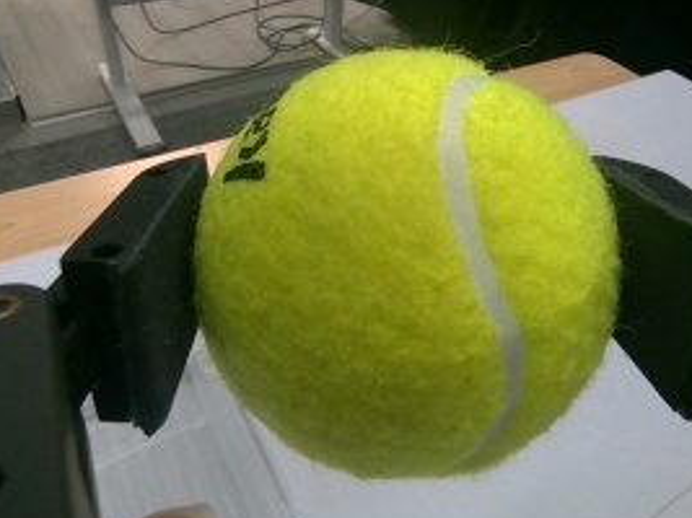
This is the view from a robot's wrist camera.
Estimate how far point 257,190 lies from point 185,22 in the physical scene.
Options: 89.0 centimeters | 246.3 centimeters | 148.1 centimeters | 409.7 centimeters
246.3 centimeters
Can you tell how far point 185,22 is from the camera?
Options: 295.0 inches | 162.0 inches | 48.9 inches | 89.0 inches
89.0 inches
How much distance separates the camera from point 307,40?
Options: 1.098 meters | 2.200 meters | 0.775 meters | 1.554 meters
2.200 meters
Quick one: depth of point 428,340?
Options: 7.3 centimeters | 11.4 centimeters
7.3 centimeters
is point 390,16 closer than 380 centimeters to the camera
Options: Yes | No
Yes
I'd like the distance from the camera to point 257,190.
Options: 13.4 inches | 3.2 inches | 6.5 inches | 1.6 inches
3.2 inches
